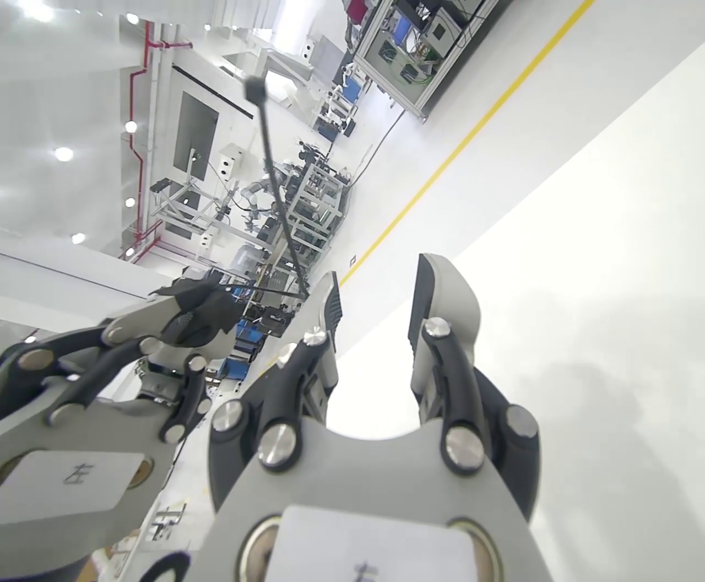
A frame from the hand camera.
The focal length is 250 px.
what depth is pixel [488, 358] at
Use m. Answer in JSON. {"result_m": 0.24}
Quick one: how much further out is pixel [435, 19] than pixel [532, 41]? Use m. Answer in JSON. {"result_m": 0.56}
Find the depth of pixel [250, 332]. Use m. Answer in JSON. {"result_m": 4.91}
